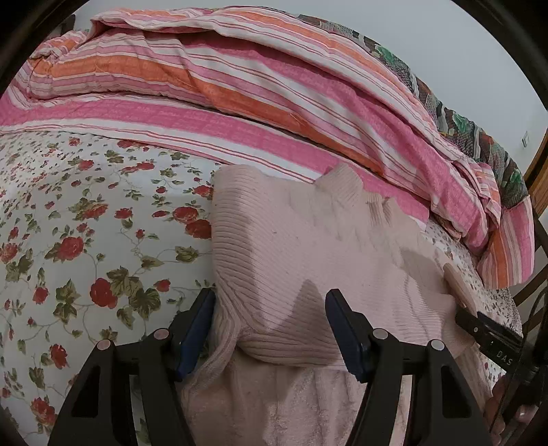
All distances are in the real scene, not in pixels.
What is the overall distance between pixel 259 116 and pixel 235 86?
5.8 centimetres

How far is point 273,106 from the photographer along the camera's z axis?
24.6 cm

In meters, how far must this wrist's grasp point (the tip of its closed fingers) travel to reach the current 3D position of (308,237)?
0.060

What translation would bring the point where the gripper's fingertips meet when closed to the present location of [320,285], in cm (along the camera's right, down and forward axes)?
(3.3, -0.4, 0.5)

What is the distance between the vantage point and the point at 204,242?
144mm

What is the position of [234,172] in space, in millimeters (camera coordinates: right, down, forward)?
(-28, -50, 154)

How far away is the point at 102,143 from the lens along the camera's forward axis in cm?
17.1

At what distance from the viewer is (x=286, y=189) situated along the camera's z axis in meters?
0.211

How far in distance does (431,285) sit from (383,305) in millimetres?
116

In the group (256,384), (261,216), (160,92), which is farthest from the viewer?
(160,92)

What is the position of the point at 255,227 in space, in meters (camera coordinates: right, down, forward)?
(-0.009, -0.007, 0.130)

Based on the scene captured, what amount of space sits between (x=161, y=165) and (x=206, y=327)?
0.544ft

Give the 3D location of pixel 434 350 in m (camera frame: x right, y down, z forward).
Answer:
(0.065, 0.044, 0.056)

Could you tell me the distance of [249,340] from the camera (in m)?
0.096

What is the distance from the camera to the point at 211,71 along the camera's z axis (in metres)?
0.206

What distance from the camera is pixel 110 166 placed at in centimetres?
15.4

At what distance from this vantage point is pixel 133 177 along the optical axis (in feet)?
0.513

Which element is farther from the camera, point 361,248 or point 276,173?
point 276,173

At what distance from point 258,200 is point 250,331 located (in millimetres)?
87

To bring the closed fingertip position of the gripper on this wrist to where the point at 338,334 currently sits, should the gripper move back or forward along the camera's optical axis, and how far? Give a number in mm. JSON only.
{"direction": "back", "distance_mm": 40}

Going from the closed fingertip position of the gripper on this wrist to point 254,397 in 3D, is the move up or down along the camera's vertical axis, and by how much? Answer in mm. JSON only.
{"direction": "down", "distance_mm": 44}

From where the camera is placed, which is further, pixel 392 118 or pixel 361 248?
pixel 392 118

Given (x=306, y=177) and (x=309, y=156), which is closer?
(x=306, y=177)

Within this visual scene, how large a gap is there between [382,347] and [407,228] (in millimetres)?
252

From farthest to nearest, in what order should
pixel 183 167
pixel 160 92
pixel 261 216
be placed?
pixel 160 92, pixel 183 167, pixel 261 216

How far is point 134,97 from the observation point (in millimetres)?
230

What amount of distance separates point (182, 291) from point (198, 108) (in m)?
0.273
